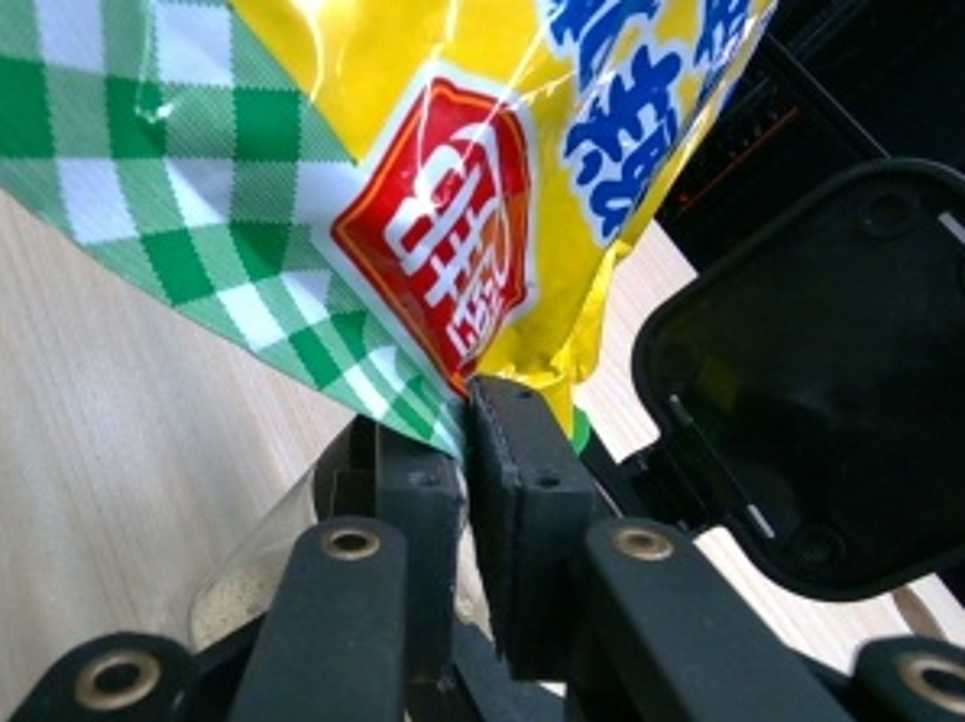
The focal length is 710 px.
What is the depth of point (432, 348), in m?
0.09
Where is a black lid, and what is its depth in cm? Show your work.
Location: (862, 396)
Edge pixels: (775, 223), (950, 563)
Size in the image = √((950 - 775)² + (563 - 223)²) = 382 px
Actual size ≈ 7.4 cm
Depth = focal length · actual size / size in the image = 710 · 7.4 / 382 = 13.8 cm
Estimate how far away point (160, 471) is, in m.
0.19
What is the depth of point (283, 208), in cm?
7.0
